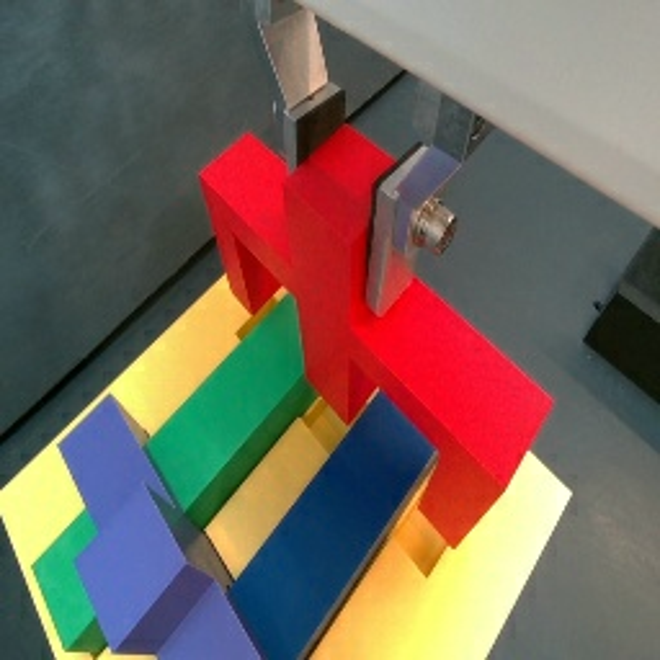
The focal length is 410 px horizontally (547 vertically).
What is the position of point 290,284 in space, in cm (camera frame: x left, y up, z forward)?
(1.3, 1.5, 17.0)

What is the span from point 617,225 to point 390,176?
34.7 cm

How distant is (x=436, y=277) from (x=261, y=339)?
0.178m

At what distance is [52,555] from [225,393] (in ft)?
0.320

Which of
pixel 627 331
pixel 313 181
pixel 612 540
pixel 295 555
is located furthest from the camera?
pixel 627 331

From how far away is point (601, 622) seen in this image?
0.775 feet

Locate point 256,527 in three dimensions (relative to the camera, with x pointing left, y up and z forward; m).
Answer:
(0.035, -0.079, 0.217)

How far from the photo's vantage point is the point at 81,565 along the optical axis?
141 mm

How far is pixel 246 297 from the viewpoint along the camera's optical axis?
0.736 feet

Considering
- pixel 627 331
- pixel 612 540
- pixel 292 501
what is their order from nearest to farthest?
pixel 292 501 < pixel 612 540 < pixel 627 331

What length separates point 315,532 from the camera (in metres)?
0.186

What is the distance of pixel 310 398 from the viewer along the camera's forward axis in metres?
0.245

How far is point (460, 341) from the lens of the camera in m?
0.143

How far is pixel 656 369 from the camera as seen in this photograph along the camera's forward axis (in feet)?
0.911

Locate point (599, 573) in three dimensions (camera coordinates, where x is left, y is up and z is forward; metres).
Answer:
(-0.171, -0.111, 0.246)

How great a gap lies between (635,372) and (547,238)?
0.109m

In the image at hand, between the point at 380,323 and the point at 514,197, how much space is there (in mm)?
294

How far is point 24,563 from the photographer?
215 millimetres

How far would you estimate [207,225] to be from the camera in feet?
1.182

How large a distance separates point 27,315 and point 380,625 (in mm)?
295

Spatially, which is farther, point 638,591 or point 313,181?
point 638,591

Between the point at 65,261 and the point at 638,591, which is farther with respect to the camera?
the point at 65,261

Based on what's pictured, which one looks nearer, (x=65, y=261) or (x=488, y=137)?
(x=65, y=261)
